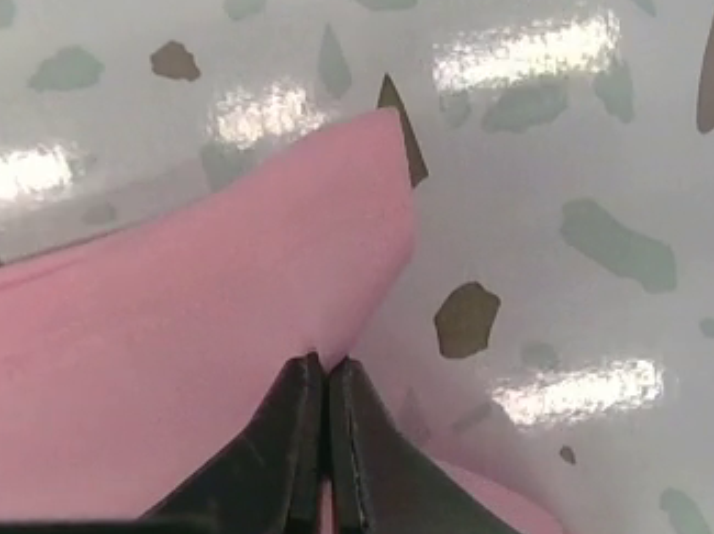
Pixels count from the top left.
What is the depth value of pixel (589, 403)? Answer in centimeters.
20.7 cm

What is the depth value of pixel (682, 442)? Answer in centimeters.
20.9 cm

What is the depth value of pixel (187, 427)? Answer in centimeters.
17.2 cm

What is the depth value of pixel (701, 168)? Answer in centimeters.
19.7 cm

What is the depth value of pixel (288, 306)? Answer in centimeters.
16.6 cm

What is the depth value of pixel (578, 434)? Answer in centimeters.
20.9 cm

